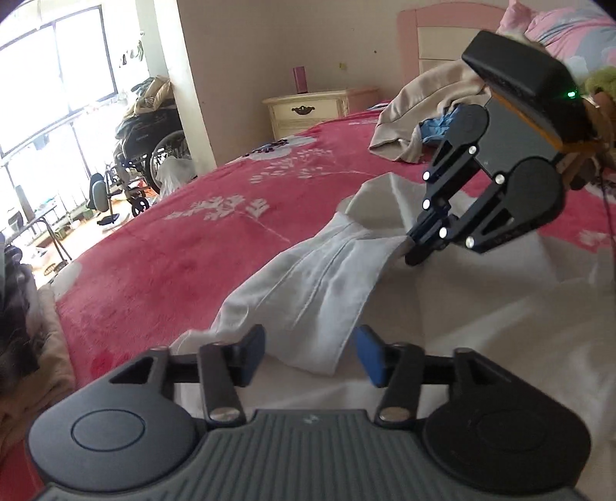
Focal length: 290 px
[request] Checking: how far is point [444, 85] from my camera right now? Use mm.
[reply] Depth: 510 mm.
[request] camera to point [341, 180] distance pls
Use mm.
[reply] About 452 mm from the camera.
[request] What's the distance to point [209, 263] from the camera position? Use mm.
[reply] 316 mm from the camera.
